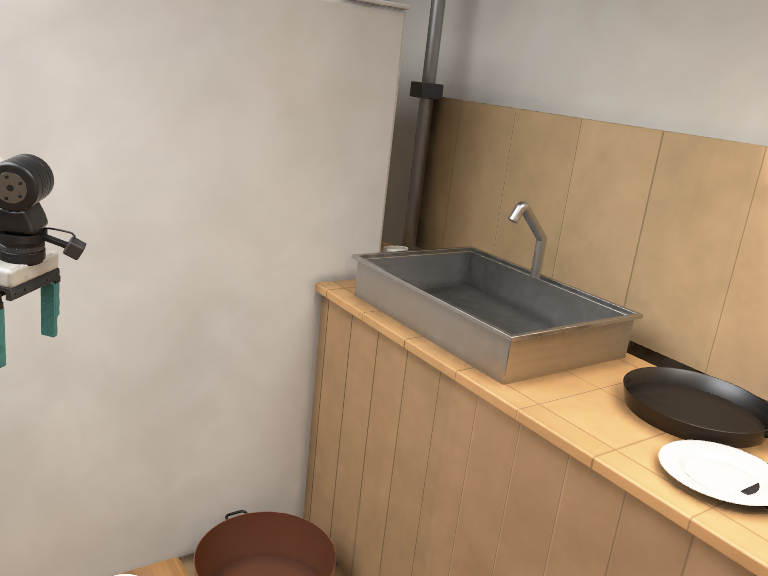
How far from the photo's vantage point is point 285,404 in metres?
2.409

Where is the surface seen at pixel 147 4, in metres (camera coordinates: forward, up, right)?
(1.770, 0.725, -0.604)

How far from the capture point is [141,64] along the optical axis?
5.924 feet

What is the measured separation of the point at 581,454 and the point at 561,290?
2.563 ft

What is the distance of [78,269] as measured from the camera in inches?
73.89

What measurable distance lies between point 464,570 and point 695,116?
1.454 metres

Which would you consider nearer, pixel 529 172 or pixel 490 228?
pixel 529 172

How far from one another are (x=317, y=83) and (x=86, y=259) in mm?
844

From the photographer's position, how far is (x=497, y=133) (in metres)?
2.537

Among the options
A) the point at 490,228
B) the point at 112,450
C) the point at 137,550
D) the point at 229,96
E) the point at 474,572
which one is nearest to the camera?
the point at 474,572

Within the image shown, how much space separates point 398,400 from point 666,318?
32.36 inches

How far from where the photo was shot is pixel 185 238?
79.49 inches

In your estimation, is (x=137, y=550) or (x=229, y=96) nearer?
(x=229, y=96)

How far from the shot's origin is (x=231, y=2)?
6.185 ft

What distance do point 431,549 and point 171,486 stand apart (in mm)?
883

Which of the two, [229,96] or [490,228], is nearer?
[229,96]

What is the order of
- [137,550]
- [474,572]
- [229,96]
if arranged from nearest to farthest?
[474,572], [229,96], [137,550]

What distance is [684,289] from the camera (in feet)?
6.481

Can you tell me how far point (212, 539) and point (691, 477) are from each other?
154.8cm

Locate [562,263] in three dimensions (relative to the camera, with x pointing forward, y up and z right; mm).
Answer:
(2337, 83, 602)

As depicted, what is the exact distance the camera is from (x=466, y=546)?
182.3 cm

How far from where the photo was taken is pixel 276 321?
7.489 ft

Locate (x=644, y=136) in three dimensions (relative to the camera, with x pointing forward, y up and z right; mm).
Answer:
(2039, 446, 767)
